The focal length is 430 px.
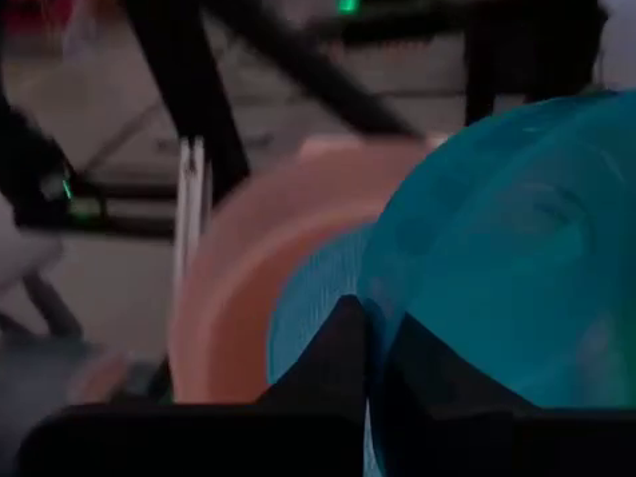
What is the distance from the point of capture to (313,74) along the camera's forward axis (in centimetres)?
27.3

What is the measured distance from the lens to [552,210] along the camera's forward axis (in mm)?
124

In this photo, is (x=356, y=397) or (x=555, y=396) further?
(x=555, y=396)

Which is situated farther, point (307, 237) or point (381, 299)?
point (307, 237)

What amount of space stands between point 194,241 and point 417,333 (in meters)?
0.268

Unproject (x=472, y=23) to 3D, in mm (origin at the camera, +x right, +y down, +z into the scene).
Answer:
(224, -313, 626)

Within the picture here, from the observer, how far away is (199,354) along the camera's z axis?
186 mm

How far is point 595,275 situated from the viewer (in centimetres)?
13.4

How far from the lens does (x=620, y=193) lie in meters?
0.124

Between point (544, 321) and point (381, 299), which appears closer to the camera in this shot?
point (381, 299)

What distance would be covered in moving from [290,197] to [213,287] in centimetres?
5.7

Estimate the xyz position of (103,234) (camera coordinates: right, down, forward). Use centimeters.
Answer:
(-21.9, -0.4, 44.2)

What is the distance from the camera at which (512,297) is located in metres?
0.129

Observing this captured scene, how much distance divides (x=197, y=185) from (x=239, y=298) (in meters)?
0.155

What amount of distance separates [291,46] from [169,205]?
23.3 centimetres

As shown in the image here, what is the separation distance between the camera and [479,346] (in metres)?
0.129

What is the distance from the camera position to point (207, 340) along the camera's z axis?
0.190 meters
